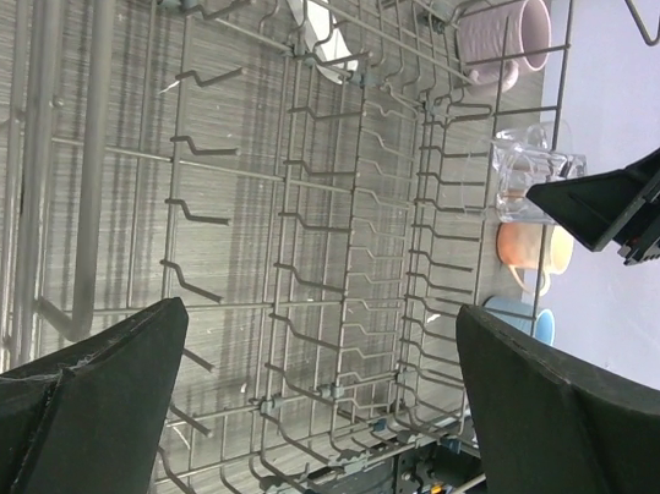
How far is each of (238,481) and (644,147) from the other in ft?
2.555

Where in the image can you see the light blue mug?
(523, 319)

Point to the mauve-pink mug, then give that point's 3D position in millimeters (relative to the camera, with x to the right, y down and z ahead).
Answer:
(505, 38), at (213, -254, 582)

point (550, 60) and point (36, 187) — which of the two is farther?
point (550, 60)

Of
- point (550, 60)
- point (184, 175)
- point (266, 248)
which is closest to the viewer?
point (184, 175)

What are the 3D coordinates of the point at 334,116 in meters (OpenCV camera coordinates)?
(0.005, -0.131, 0.485)

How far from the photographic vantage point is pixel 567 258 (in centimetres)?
74.6

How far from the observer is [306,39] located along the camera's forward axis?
1.473ft

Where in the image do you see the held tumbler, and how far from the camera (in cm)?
[532,171], 42.3 cm

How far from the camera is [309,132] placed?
473mm

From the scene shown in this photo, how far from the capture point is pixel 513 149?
44.1cm

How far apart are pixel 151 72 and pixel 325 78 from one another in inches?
7.07

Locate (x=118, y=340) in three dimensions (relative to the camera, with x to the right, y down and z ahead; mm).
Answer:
(-47, 21, 104)

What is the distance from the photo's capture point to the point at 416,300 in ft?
2.040

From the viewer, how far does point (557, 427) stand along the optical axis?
84 mm

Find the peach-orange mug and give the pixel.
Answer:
(534,252)

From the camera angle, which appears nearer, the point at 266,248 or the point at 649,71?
the point at 266,248

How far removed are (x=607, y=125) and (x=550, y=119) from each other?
3.76 inches

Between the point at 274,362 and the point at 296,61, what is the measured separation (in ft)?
0.945

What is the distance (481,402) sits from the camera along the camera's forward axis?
0.407 ft

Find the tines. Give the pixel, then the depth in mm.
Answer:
(314, 339), 491 mm

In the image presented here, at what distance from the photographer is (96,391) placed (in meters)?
0.090
